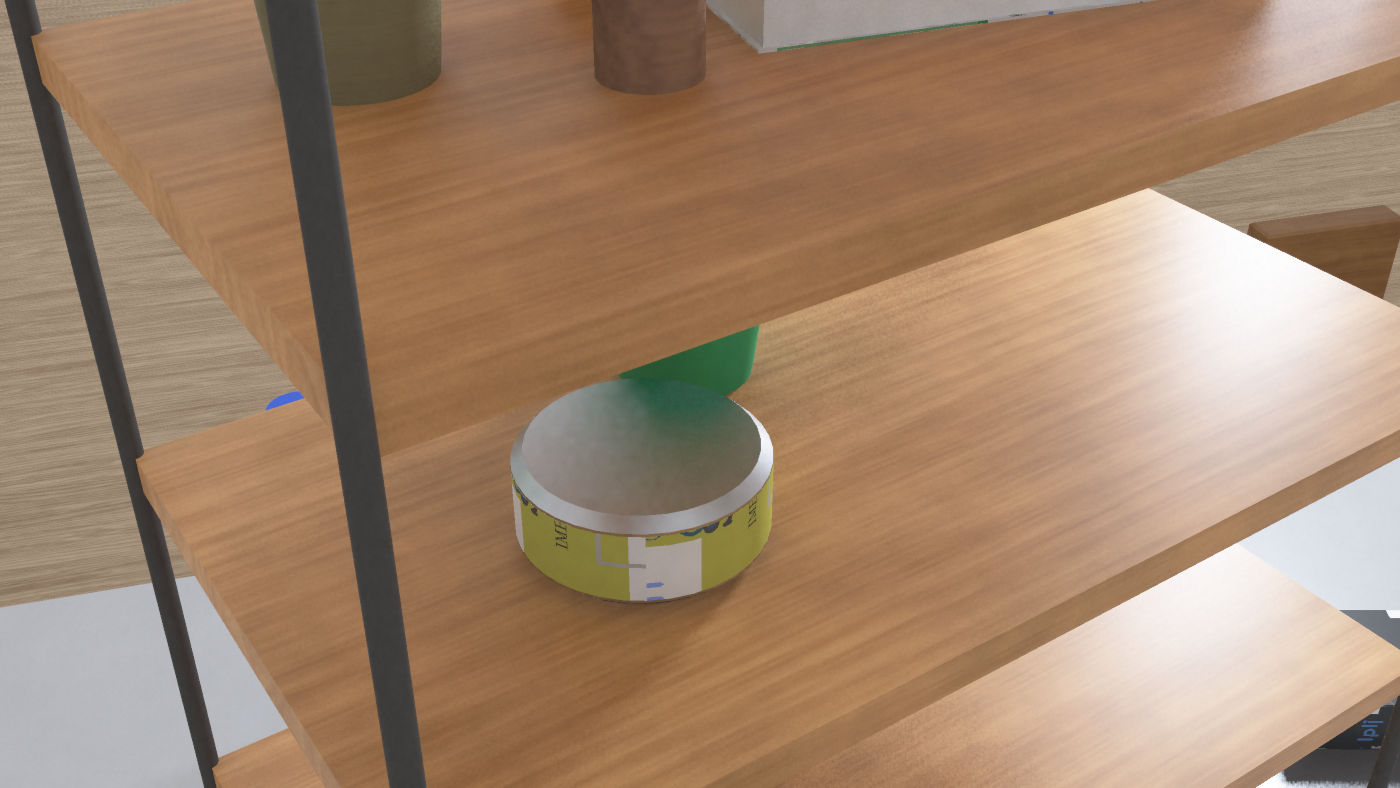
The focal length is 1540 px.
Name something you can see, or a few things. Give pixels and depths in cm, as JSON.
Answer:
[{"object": "can", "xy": [642, 490], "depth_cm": 47.3}]

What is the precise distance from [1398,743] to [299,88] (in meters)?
0.63

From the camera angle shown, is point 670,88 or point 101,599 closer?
point 670,88

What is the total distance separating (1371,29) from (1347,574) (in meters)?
0.62

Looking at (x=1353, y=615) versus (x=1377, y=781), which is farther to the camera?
(x=1353, y=615)

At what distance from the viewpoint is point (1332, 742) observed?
87.1cm

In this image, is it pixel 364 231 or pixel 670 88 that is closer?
pixel 364 231

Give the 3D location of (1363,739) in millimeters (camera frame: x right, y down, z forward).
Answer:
(375, 195, 869)

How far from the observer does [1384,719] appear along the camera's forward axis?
2.823ft

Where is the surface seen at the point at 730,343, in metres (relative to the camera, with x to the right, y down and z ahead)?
(0.011, -0.019, 0.566)

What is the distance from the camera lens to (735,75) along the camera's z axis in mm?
435

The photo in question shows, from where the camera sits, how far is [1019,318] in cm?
63.0

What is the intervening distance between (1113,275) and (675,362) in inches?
8.40

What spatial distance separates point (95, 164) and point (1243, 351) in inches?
124.39

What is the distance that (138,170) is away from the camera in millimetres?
392

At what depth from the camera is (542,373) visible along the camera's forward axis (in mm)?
319

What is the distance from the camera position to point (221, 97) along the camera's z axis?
0.42 metres

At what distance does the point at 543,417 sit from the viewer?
1.663 feet
